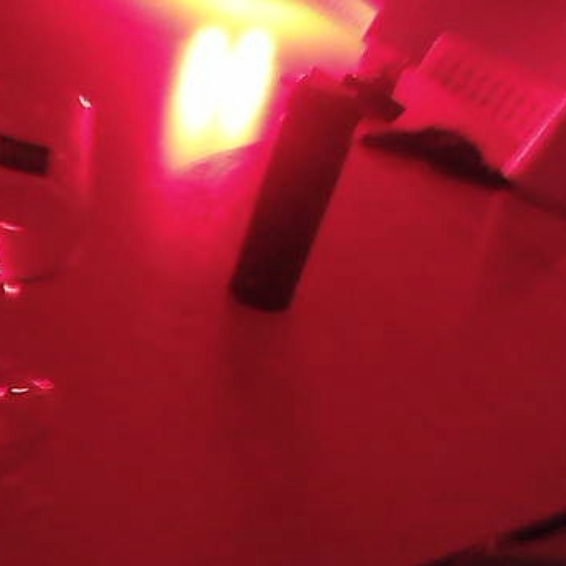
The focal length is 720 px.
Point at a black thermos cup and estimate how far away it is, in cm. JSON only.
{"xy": [324, 110], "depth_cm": 56.5}
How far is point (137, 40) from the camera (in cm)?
123.7
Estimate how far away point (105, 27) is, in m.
1.252
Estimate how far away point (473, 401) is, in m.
0.646
